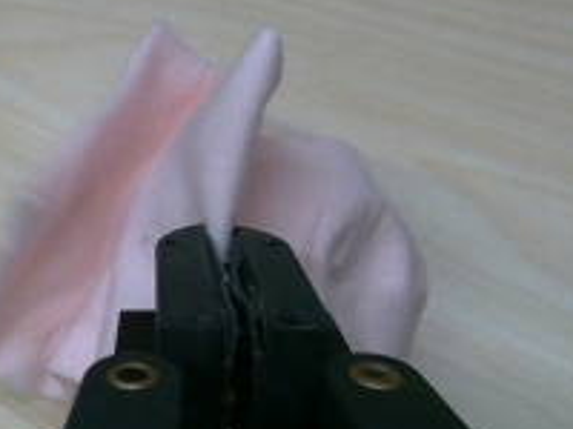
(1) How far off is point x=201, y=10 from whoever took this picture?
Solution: The z-distance from the camera to point x=201, y=10 is 21.3 cm.
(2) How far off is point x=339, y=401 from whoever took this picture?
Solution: The z-distance from the camera to point x=339, y=401 is 6.9 cm.
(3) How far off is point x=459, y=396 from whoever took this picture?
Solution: The z-distance from the camera to point x=459, y=396 is 15.6 cm.
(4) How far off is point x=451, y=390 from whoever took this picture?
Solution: The z-distance from the camera to point x=451, y=390 is 15.6 cm.
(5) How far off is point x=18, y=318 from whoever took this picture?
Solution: The z-distance from the camera to point x=18, y=318 is 16.1 cm.
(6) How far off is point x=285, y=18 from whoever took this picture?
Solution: The z-distance from the camera to point x=285, y=18 is 21.0 cm.
